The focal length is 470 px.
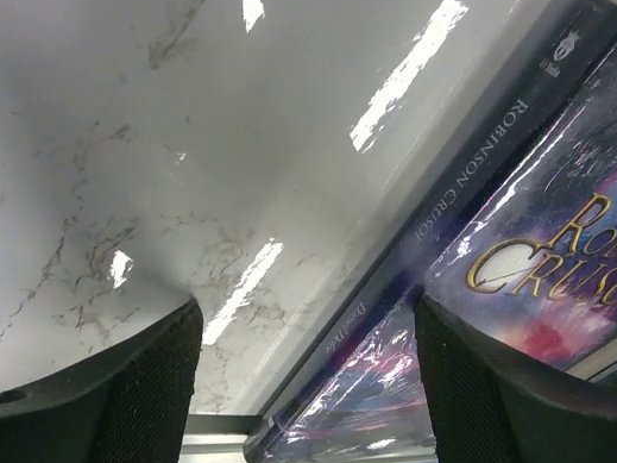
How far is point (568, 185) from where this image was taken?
12.7cm

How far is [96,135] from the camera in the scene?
0.10 meters

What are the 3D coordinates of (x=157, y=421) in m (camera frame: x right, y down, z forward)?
(-0.035, 0.044, 0.105)

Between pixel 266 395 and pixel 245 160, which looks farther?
pixel 266 395

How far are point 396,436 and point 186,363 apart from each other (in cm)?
14.3

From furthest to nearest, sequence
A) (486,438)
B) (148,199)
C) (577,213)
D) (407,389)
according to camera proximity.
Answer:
1. (407,389)
2. (577,213)
3. (148,199)
4. (486,438)

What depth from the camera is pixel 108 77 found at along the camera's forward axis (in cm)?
9.5

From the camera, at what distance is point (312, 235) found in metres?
0.14

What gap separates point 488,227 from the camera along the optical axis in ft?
0.43

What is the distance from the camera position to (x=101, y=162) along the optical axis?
107 mm

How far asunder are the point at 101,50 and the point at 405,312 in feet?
0.37

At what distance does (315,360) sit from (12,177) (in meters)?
0.12

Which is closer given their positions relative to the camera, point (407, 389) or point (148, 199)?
point (148, 199)

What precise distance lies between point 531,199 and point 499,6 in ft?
0.16

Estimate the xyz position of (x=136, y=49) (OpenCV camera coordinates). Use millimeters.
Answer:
(-34, -36, 93)

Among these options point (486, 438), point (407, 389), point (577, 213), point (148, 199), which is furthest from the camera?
point (407, 389)

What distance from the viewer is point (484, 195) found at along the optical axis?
12.6 centimetres

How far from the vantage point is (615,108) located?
0.372 ft

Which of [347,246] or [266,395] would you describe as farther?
[266,395]

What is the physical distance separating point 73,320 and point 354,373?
0.10m

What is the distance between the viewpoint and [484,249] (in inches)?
5.41

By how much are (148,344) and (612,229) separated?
0.14 meters

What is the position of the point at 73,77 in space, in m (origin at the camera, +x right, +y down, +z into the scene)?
(-0.047, -0.030, 0.093)
